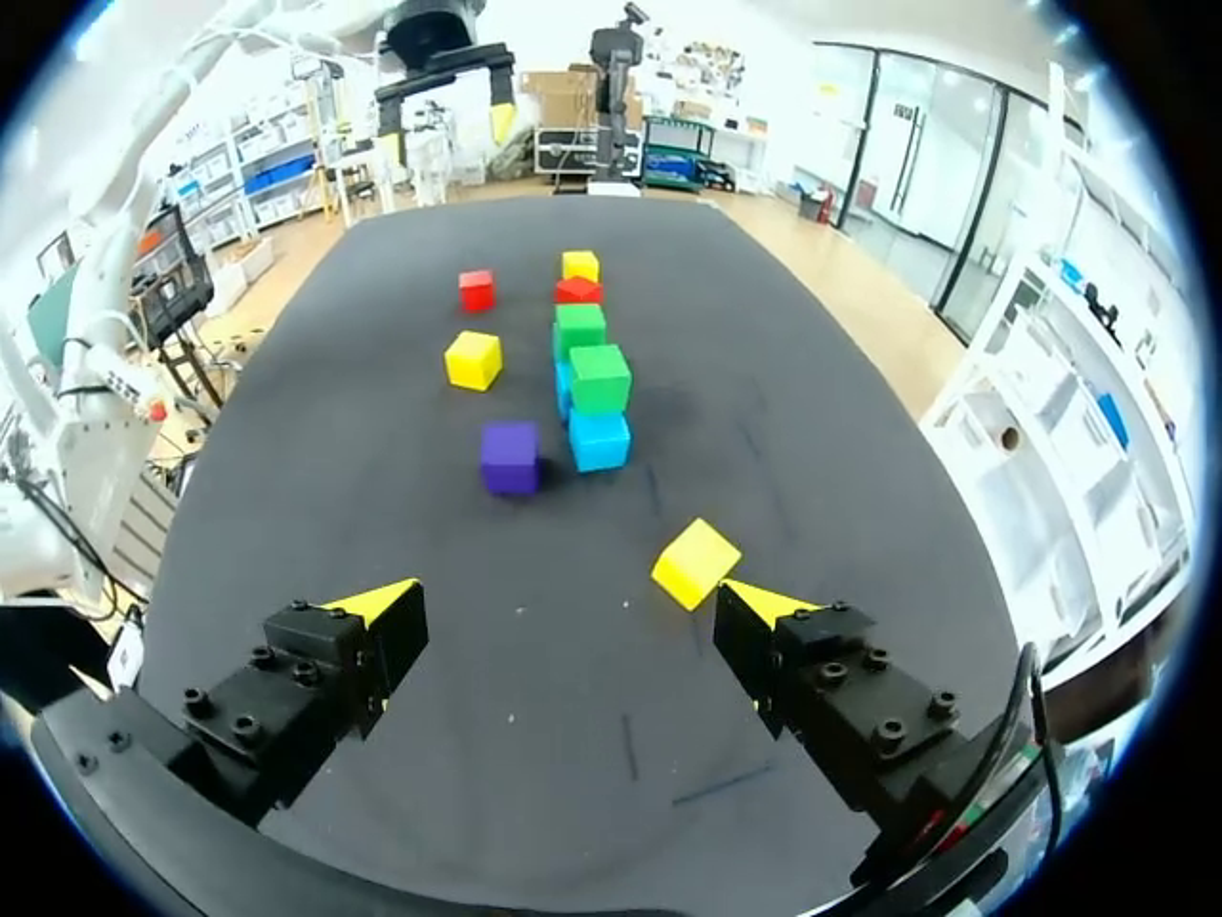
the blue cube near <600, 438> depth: 23.2 centimeters
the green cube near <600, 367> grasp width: 3.2 centimeters
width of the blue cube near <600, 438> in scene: 3.6 centimeters
